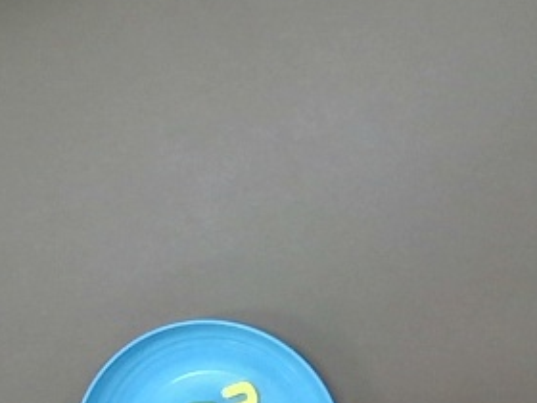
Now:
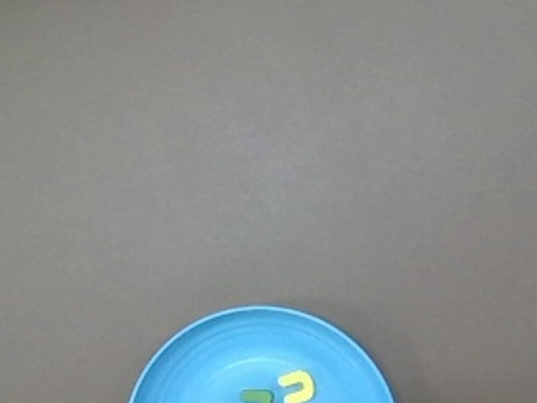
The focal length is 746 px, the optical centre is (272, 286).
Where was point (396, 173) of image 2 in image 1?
[326, 181]
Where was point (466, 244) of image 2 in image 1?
[399, 247]
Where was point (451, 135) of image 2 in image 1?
[378, 140]
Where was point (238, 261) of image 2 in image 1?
[176, 277]
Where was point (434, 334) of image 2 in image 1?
[373, 338]
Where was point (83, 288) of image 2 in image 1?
[25, 312]
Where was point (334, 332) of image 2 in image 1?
[272, 342]
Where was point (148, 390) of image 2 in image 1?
out of view
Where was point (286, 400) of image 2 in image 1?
out of view
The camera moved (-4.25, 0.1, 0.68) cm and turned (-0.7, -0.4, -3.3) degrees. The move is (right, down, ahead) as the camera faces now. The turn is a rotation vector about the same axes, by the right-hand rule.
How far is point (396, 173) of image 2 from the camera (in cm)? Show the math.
In image 1: (326, 181)
Lens distortion: small
Corrected for the turn = (326, 181) rotated by (0.7, 0.4, 3.3) degrees = (338, 175)
Shift in x = 338 - 396 = -58 px
Pixels from centre = 338 - 272 = 66 px
Depth = (focal length × move right - pixels from centre × move ahead) / shift = (746 × (-4.25) - 66 × 0.68) / (-58) = (-3170.5 - 44.88) / (-58) = -3215.38 / (-58) = 55.4 cm
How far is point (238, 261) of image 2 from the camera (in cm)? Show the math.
In image 1: (176, 277)
Lens distortion: small
Corrected for the turn = (176, 277) rotated by (0.7, 0.4, 3.3) degrees = (182, 263)
Shift in x = 182 - 238 = -56 px
Pixels from centre = 182 - 272 = -90 px
Depth = (focal length × move right - pixels from centre × move ahead) / shift = (746 × (-4.25) - (-90) × 0.68) / (-56) = (-3170.5 - (-61.2)) / (-56) = -3109.3 / (-56) = 55.5 cm
